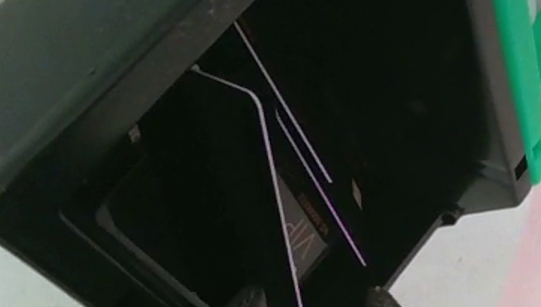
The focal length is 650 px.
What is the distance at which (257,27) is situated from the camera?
17.9 centimetres

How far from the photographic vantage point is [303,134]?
0.209 metres

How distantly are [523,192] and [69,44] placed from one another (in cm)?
15.7

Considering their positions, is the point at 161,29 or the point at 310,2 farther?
the point at 310,2

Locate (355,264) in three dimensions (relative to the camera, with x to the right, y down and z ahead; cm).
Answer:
(3.3, 4.2, 24.1)

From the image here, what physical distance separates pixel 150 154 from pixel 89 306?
68 millimetres

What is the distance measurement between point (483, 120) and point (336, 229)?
0.236ft

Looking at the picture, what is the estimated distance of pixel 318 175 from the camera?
0.732 feet

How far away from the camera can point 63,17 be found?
0.451 feet

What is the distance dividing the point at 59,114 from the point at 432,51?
111mm

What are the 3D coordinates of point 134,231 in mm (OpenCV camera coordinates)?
(-38, 22, 182)

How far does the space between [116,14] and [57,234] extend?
0.139 ft

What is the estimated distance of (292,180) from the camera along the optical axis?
0.214m

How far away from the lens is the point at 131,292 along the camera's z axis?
0.385 feet

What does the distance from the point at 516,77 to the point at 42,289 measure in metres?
0.154

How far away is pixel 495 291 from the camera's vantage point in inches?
16.32

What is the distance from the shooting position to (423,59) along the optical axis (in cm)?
18.3

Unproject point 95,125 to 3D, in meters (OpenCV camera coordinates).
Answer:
(-0.027, -0.004, 0.104)

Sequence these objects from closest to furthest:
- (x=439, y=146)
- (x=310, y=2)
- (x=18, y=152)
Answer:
(x=18, y=152) < (x=310, y=2) < (x=439, y=146)

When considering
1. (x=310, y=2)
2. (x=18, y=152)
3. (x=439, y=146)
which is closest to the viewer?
(x=18, y=152)

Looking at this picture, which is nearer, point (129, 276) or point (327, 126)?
point (129, 276)

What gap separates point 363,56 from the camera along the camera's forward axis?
0.639 feet

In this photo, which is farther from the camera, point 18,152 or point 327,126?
point 327,126
